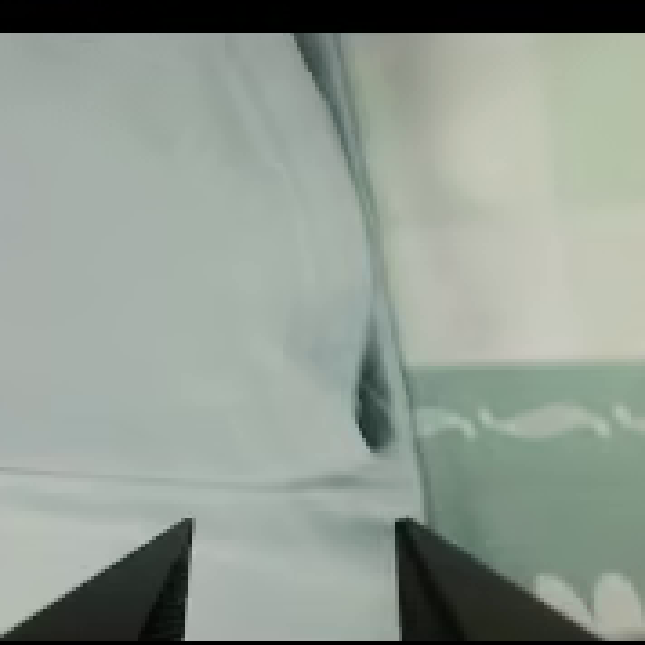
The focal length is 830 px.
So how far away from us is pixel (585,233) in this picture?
8.1 inches
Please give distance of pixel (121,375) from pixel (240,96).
4.8 inches
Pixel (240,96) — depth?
8.8 inches
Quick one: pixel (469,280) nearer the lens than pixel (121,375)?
Yes
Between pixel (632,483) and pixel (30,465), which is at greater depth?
Pixel (30,465)
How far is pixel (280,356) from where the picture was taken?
10.4 inches
